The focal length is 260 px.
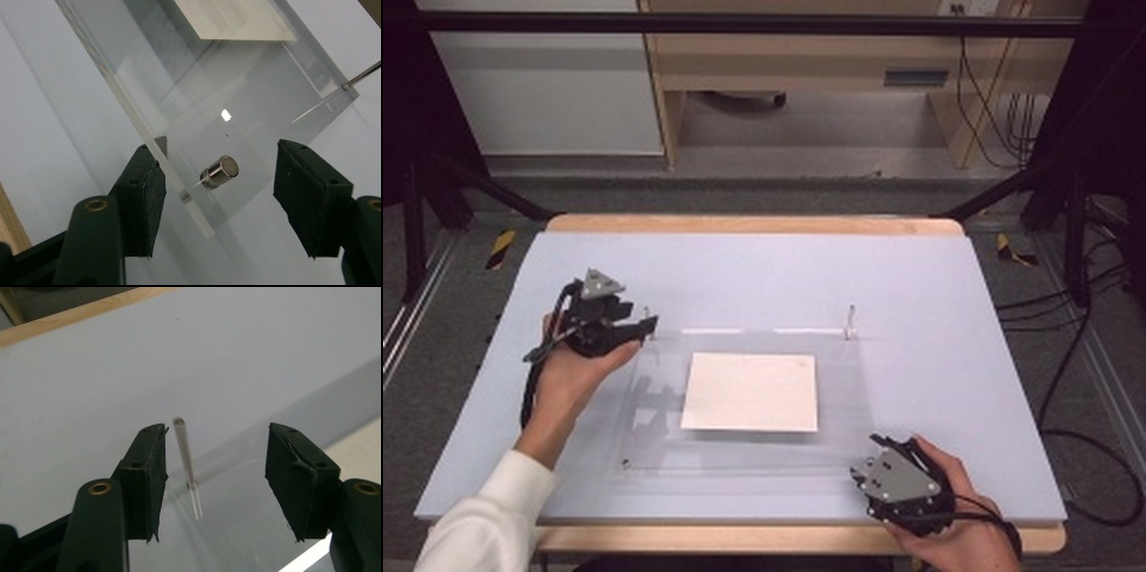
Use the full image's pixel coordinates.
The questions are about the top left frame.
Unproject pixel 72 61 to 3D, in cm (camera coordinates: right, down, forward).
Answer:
(-6.9, -4.8, 15.5)

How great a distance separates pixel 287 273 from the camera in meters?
0.149

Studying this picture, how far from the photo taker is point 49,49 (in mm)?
151

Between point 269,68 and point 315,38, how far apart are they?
0.097m

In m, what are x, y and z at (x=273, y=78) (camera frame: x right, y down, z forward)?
(0.066, -0.051, 0.205)

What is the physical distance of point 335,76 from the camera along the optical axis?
0.245 meters

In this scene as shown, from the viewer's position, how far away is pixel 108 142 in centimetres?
14.6

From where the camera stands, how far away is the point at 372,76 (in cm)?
28.9

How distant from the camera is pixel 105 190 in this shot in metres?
0.135

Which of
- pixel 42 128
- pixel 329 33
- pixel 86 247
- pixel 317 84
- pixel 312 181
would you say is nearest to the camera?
pixel 86 247

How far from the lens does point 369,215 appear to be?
0.061 m

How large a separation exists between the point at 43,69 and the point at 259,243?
0.158 m

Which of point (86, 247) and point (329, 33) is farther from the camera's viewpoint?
point (329, 33)

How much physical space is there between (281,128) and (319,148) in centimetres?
3.2

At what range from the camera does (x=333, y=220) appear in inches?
2.74

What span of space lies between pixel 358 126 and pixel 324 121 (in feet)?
0.151

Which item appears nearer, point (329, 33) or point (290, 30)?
point (290, 30)
